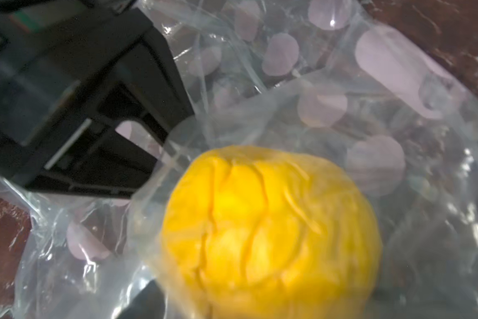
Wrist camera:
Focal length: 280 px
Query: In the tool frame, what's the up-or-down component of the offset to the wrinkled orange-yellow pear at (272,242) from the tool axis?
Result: Up by 31 millimeters
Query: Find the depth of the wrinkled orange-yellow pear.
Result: 74 millimeters
